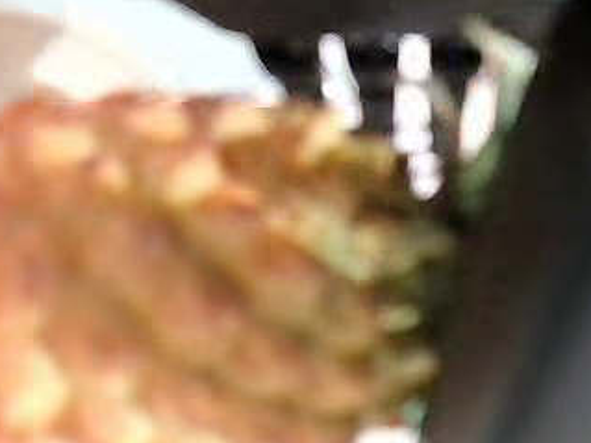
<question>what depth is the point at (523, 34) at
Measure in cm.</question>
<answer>about 6.5 cm</answer>
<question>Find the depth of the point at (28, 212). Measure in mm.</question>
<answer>about 101 mm</answer>
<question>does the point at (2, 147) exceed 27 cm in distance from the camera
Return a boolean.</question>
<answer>false</answer>
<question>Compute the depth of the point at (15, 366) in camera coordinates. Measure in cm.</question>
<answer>about 9.7 cm</answer>
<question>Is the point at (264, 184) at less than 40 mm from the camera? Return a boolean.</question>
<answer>false</answer>
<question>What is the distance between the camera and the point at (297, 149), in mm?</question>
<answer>about 91 mm</answer>
